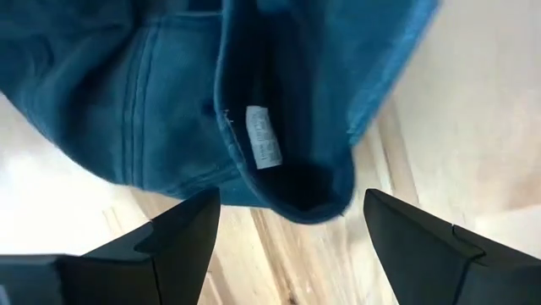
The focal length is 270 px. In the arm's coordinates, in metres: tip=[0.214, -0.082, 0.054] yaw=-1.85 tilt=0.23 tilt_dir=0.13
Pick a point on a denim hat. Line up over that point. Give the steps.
Denim hat: pixel (194, 96)
Where the gripper would land: (297, 202)
Offset right in the image ~ -0.049 m
Offset up in the image ~ 0.044 m
Image right, in the arm's axes = (cos(yaw), sin(yaw)) = (cos(-1.85), sin(-1.85)) = (-0.276, -0.961)
Image up, in the arm's axes = (-sin(yaw), cos(yaw)) = (0.961, -0.276)
Move = offset right * image right + offset up * image up = -0.049 * (-0.276, -0.961) + 0.044 * (0.961, -0.276) = (0.056, 0.035) m
Goal = tip + move = (0.214, -0.082) + (0.056, 0.035) = (0.270, -0.047) m
Distance to move = sqrt(0.056**2 + 0.035**2) = 0.066 m
Lined up to begin with (within 0.02 m)? 0.066 >= 0.02, so no
